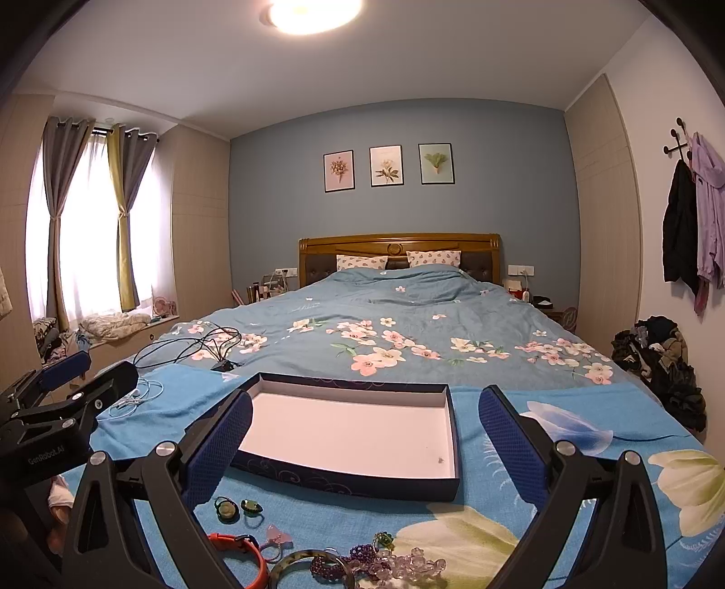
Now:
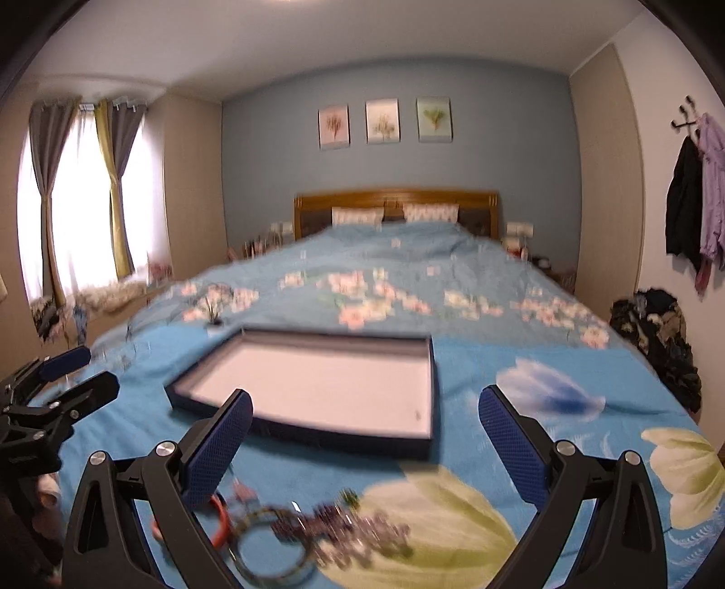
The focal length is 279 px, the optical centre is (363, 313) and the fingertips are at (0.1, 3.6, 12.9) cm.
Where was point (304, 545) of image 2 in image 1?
[343, 583]
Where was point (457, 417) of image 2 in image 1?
[477, 461]
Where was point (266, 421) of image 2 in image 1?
[293, 466]
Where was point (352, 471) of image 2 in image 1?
[383, 514]
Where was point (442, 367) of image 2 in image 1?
[458, 413]
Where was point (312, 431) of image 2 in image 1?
[341, 475]
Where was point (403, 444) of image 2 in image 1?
[429, 486]
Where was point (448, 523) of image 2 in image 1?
[478, 555]
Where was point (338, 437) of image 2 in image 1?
[367, 481]
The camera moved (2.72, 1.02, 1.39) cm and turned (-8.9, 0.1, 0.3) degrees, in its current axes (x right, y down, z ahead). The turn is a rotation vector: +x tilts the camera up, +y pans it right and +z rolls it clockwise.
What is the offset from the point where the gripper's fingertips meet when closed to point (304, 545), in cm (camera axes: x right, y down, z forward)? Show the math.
Match in image 1: (343, 583)
Lens distortion: too large to triangulate
Depth: about 13.9 cm
Right of the camera: about -4.1 cm
Down from the camera: about 15.9 cm
From the fingertips = (right, down, depth) - fingertips = (-4.1, 15.9, 13.9) - (0.1, 3.6, 12.9) = (-4.2, 12.3, 1.0) cm
Between the fingers? no
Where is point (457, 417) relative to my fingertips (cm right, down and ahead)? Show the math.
Match in image 1: (477, 461)
Lens distortion: too large to triangulate
Depth: about 25.8 cm
Right of the camera: about 9.5 cm
Down from the camera: about 10.5 cm
From the fingertips = (right, down, depth) - fingertips = (9.5, 10.5, 25.8) - (0.1, 3.6, 12.9) = (9.4, 6.9, 12.9) cm
Between the fingers? no
